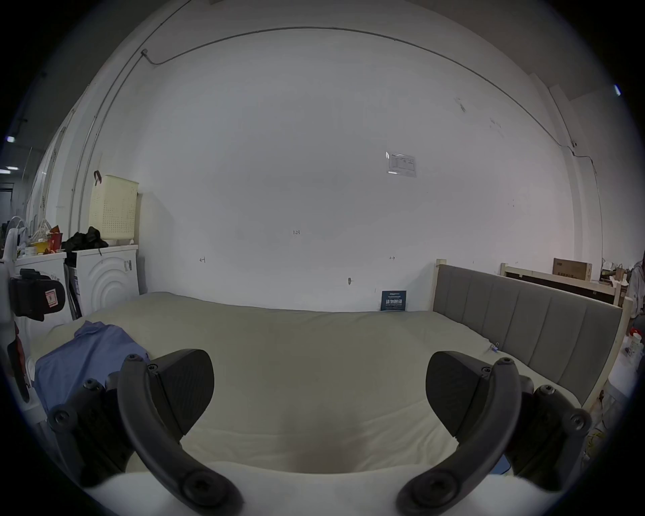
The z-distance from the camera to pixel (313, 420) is 34.0 cm.
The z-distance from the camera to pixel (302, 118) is 107.8 cm.
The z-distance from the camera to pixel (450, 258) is 119.3 cm.
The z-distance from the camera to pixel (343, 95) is 106.9 cm.
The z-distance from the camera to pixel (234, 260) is 113.5 cm.
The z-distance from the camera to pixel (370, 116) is 109.2 cm.
